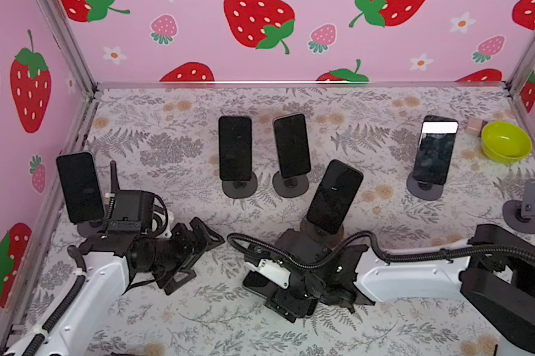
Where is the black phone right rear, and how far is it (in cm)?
(437, 138), 96.2 cm
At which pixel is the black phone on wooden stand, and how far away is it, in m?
(329, 204), 1.022 m
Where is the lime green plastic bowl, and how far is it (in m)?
(504, 142), 1.104 m
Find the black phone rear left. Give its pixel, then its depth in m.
(236, 142), 0.952 m
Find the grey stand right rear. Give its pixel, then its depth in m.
(426, 191), 1.022 m
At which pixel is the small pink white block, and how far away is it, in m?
(474, 125), 1.120 m
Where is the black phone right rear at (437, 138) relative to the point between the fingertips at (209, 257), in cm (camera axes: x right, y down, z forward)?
47.3, -22.4, 11.1
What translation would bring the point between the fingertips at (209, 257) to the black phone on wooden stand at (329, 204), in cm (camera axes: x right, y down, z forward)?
24.8, -7.1, 17.0
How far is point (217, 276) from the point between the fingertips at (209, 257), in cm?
7.1
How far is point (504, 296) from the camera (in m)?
0.48
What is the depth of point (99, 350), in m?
0.81
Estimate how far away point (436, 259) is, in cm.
54.4
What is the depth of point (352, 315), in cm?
84.6
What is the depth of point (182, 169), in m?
1.06
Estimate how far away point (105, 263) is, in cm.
57.3
